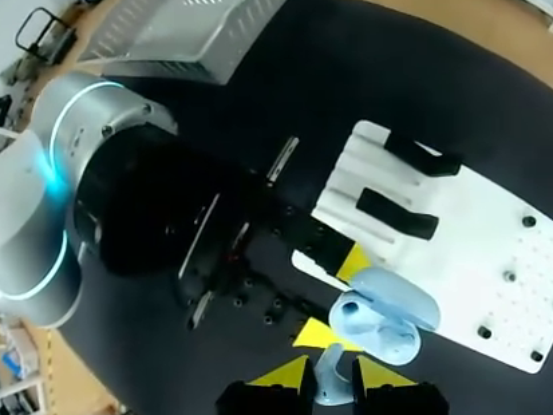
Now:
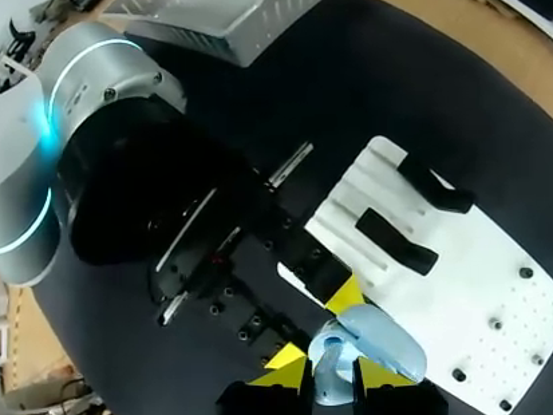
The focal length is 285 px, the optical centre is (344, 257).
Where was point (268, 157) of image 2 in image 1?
[262, 158]
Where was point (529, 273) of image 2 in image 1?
[532, 221]
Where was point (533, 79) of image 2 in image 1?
[499, 37]
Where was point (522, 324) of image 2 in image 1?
[537, 273]
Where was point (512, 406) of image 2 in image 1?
[543, 356]
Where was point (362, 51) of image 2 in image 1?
[330, 46]
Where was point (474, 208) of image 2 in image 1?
[464, 168]
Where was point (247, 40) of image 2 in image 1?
[220, 60]
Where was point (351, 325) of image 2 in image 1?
[364, 289]
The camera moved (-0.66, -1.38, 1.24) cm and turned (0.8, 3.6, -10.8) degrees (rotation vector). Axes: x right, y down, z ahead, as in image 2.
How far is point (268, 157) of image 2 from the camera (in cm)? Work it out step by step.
Same point in image 1: (262, 158)
Lens distortion: too large to triangulate
Estimated depth: about 25.3 cm
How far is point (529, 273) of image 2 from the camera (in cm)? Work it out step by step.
Same point in image 1: (532, 221)
Lens distortion: too large to triangulate
Estimated depth: about 23.7 cm
